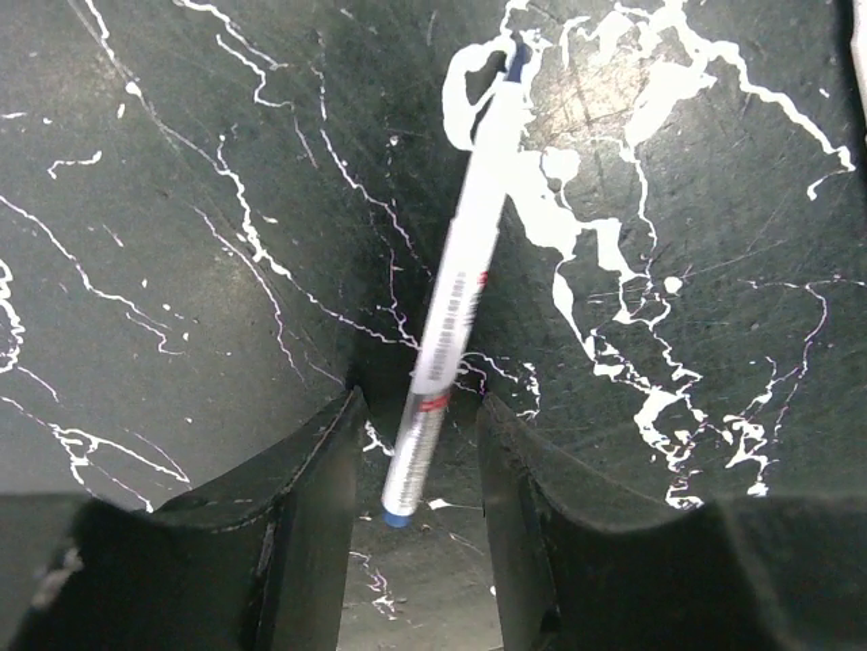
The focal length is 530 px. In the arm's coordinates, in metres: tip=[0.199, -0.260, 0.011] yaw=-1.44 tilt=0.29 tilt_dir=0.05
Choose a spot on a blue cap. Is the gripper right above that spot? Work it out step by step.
Blue cap: pixel (396, 521)
Spot straight below the gripper: (417, 396)
Offset right in the image ≈ -0.008 m
Offset up in the image ≈ -0.053 m
Image right, in the arm's axes = (cos(yaw), sin(yaw)) = (cos(-1.44), sin(-1.44)) = (0.130, -0.991)
Image up, in the arm's axes = (-sin(yaw), cos(yaw)) = (0.991, 0.130)
Move = offset right × image right + offset up × image up = -0.008 × (0.130, -0.991) + (-0.053) × (0.991, 0.130) = (-0.054, 0.001) m
New position = tip + move = (0.199, -0.260) + (-0.054, 0.001) = (0.145, -0.259) m
Length of the move = √((-0.054)² + 0.001²) = 0.054 m
Lined up (within 0.02 m)? 0.054 ≥ 0.02, so no
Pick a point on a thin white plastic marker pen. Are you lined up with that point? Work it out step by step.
Thin white plastic marker pen: pixel (474, 229)
Spot straight below the gripper: (417, 396)
Offset right in the image ≈ 0.013 m
Offset up in the image ≈ 0.052 m
Image right, in the arm's axes = (cos(yaw), sin(yaw)) = (cos(-1.44), sin(-1.44)) = (0.130, -0.991)
Image up, in the arm's axes = (-sin(yaw), cos(yaw)) = (0.991, 0.130)
Move = offset right × image right + offset up × image up = 0.013 × (0.130, -0.991) + 0.052 × (0.991, 0.130) = (0.053, -0.006) m
New position = tip + move = (0.199, -0.260) + (0.053, -0.006) = (0.252, -0.266) m
Length of the move = √(0.053² + (-0.006)²) = 0.053 m
Lined up (within 0.02 m)? 0.053 ≥ 0.02, so no
